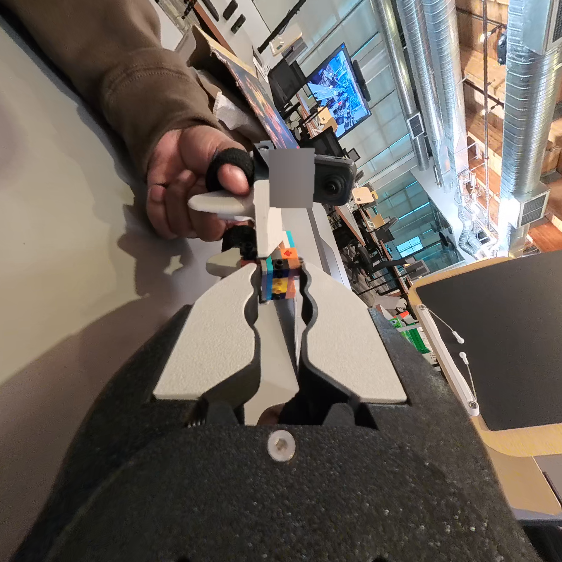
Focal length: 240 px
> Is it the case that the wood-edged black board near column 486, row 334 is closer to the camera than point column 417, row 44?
yes
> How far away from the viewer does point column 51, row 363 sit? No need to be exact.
I'd say 13 centimetres.
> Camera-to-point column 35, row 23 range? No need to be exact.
Roughly 19 centimetres from the viewpoint.
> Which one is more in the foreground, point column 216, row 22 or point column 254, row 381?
Point column 254, row 381 is nearer the lens.
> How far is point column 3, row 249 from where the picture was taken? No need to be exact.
Its depth is about 14 centimetres.
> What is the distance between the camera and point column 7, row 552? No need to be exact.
Somewhere near 10 centimetres.
